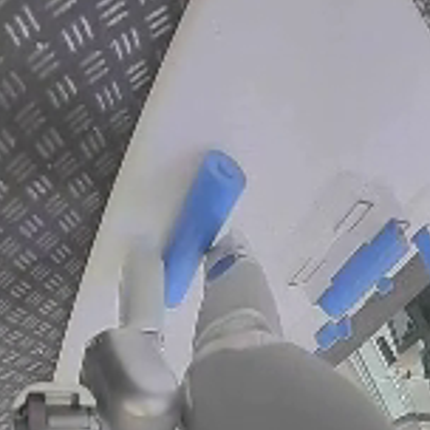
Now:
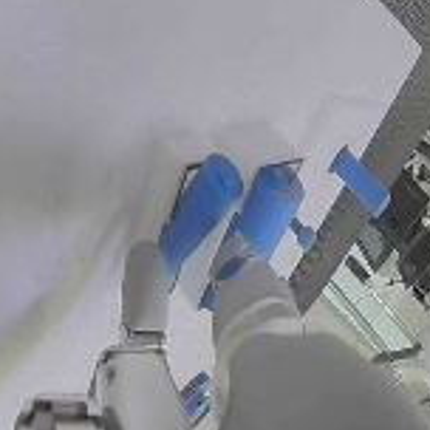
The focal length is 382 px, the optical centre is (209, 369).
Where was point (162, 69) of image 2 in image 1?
[365, 134]
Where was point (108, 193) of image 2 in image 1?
[309, 195]
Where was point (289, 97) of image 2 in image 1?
[408, 177]
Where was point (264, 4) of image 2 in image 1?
[420, 115]
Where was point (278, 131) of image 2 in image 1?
[395, 197]
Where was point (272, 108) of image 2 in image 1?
[397, 181]
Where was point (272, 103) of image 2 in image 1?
[399, 177]
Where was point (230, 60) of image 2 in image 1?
[393, 142]
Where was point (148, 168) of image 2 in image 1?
[331, 189]
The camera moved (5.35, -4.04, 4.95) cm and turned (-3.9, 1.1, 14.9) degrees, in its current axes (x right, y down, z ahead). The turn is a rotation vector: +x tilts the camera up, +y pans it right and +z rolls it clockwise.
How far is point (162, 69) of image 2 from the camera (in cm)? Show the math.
In image 1: (365, 134)
Lens distortion: too large to triangulate
Depth by eye ≈ 9.2 cm
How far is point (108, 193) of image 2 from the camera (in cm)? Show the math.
In image 1: (309, 195)
Lens distortion: too large to triangulate
Depth by eye ≈ 10.9 cm
